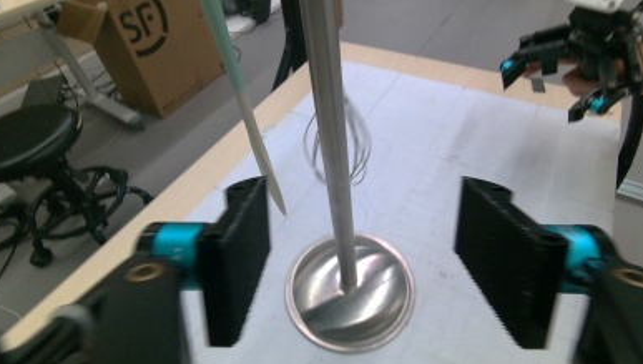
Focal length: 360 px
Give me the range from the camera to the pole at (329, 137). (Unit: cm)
23.9 cm
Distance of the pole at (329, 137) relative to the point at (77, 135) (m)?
1.091 m
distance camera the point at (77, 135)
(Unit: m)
1.055 m
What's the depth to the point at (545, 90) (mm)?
646 mm
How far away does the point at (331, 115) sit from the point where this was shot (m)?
0.226 m
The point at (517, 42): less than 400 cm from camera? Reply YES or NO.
YES
